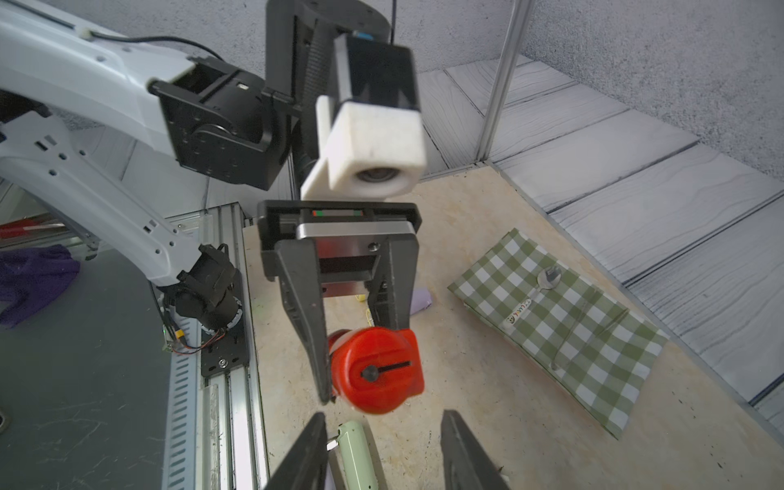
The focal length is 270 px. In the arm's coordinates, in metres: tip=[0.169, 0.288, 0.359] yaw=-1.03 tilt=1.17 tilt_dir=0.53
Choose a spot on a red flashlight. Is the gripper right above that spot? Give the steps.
Red flashlight: at (375, 369)
Spot straight below the gripper: (384, 486)
Error right in the picture ≈ -0.006 m
Error up in the picture ≈ 0.020 m
Picture right, in the arm's axes = (cos(yaw), sin(yaw)) = (cos(-1.03), sin(-1.03)) = (0.515, -0.857)
Picture up, in the arm's axes = (-sin(yaw), cos(yaw)) = (0.857, 0.515)
Move = error right · picture right + error up · picture up = -0.006 · (0.515, -0.857) + 0.020 · (0.857, 0.515) = (0.014, 0.015) m
Goal = tip + move = (0.169, 0.288) + (0.014, 0.015) = (0.183, 0.303) m
Length of the move = √(0.014² + 0.015²) = 0.021 m
Lined up (within 0.02 m)? 0.021 ≥ 0.02, so no
